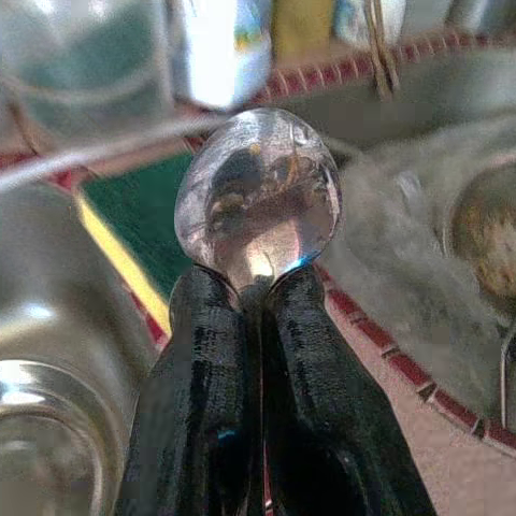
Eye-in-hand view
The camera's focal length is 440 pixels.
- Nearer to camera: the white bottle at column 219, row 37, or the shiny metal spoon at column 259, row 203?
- the shiny metal spoon
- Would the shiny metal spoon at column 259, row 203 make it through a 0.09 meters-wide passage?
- yes
